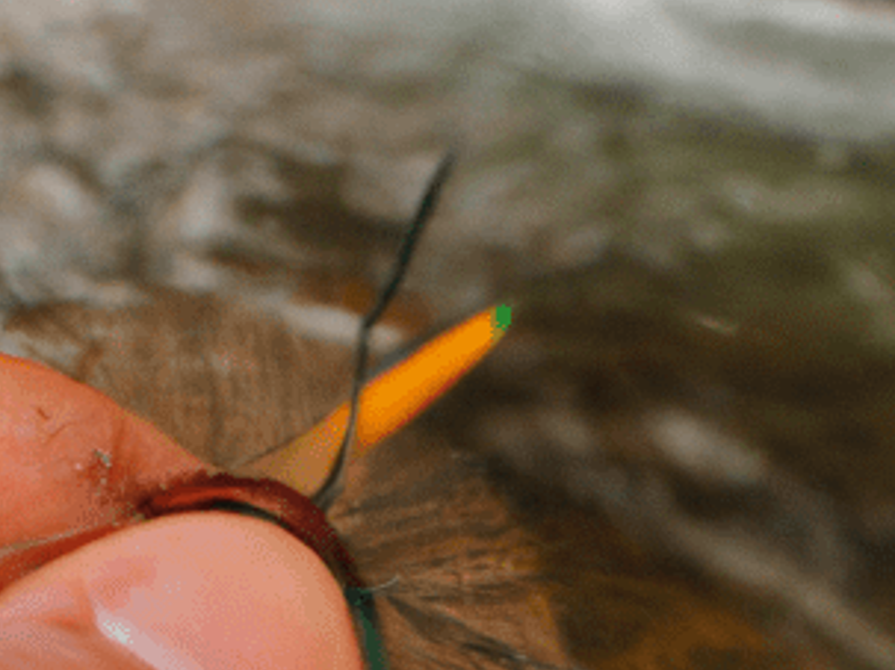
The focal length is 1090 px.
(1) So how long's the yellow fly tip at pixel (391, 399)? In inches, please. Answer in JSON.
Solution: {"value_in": 0.7}
